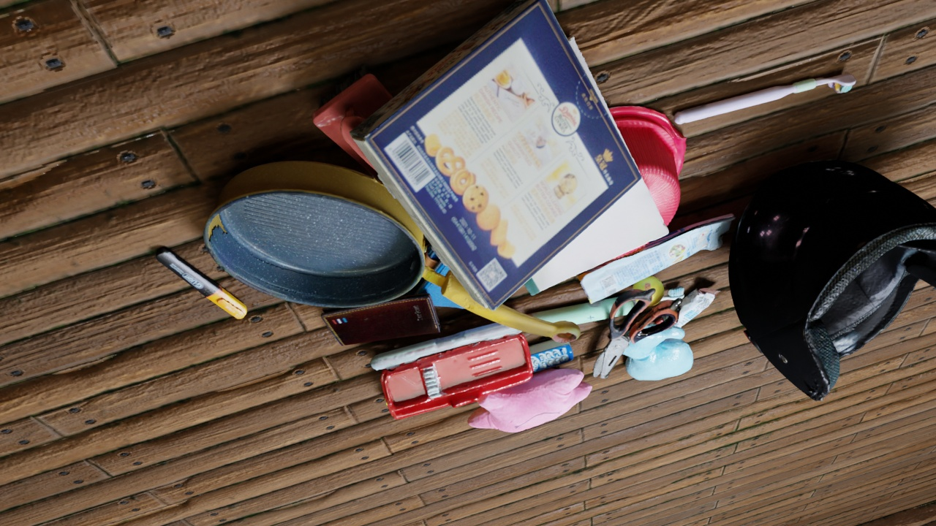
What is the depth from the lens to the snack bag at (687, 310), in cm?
94.7
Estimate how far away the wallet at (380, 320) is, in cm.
77.2
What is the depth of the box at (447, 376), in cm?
86.5
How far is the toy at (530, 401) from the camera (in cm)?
99.1
